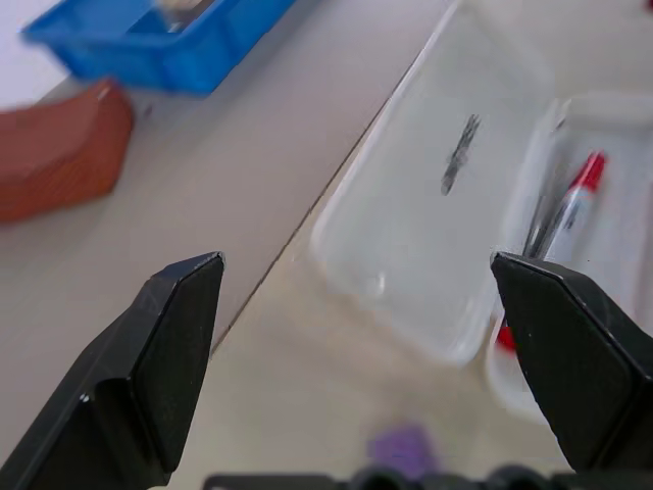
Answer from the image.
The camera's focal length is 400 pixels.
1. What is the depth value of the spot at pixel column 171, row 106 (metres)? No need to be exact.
I'd say 0.38 metres.
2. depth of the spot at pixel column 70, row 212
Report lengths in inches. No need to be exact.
13 inches, roughly.
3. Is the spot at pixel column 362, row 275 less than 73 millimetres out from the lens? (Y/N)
N.
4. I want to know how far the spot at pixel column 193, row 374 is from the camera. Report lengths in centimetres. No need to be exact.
Estimated at 8 centimetres.
